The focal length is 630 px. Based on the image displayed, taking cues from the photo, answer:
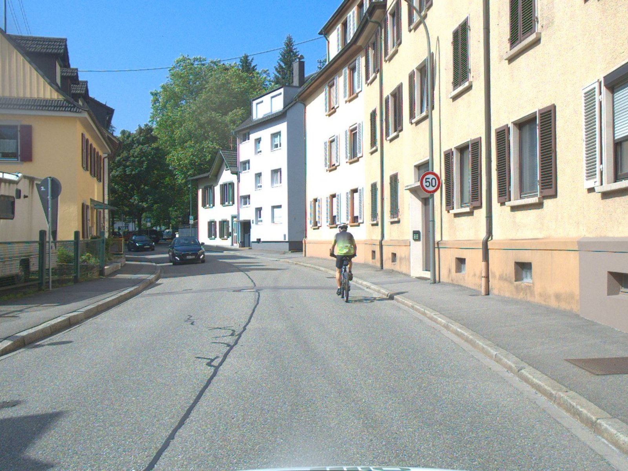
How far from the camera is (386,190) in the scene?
24.1 meters

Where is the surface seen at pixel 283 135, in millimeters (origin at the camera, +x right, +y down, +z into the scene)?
(-2389, -7516, 49762)

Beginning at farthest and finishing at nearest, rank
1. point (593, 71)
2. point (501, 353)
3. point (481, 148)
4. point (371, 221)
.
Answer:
point (371, 221), point (481, 148), point (593, 71), point (501, 353)

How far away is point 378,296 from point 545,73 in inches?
266

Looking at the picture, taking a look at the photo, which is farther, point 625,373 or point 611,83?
point 611,83

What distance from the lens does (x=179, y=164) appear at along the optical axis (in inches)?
2925

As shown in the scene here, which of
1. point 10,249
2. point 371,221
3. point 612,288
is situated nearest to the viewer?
point 612,288

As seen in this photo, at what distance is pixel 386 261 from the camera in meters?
23.9

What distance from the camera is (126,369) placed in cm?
760

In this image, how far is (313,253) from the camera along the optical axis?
3672 centimetres

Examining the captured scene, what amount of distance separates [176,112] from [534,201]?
68.9 m

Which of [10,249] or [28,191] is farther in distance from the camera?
[28,191]

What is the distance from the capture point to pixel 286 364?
24.5ft

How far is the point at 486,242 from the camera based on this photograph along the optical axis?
1379 centimetres

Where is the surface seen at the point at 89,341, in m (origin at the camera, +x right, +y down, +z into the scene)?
(-3.61, 1.63, 10.29)

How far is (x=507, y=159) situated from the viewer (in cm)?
1292

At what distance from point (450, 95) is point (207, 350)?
34.5 ft

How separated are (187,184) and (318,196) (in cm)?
4101

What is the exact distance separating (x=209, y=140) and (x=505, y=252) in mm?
62092

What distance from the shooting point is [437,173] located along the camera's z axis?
17276 millimetres

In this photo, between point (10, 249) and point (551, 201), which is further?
point (10, 249)

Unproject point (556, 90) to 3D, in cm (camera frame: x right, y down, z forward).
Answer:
(424, -241, 1101)

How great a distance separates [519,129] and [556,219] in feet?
8.12
